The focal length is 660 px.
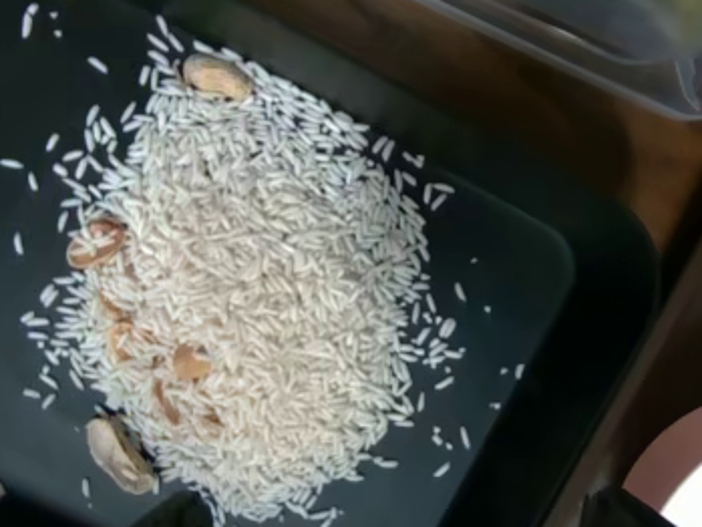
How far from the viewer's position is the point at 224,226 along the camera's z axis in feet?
0.666

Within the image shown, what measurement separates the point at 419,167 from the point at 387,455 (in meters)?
0.093

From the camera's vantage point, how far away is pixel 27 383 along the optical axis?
0.694 feet

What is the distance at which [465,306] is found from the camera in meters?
0.207

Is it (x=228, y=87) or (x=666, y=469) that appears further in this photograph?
(x=228, y=87)

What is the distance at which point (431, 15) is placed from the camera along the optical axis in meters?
0.202

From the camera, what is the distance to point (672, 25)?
0.182 meters

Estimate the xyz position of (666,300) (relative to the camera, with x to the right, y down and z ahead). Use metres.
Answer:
(0.102, 0.012, 0.204)

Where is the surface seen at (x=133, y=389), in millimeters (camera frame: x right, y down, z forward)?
(-68, 40, 209)

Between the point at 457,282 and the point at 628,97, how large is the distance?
0.253 ft

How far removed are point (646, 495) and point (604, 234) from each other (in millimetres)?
77

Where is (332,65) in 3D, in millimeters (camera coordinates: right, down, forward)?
(-5, -52, 176)

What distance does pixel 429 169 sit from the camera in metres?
0.203

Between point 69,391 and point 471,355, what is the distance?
129 millimetres

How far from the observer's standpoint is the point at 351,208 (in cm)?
20.3

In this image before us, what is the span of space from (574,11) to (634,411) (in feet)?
0.417

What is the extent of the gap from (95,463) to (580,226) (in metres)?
0.170

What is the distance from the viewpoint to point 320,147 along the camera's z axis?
0.202m

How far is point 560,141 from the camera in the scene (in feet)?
0.669

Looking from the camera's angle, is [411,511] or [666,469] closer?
[666,469]

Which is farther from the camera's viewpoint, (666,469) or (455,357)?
(455,357)
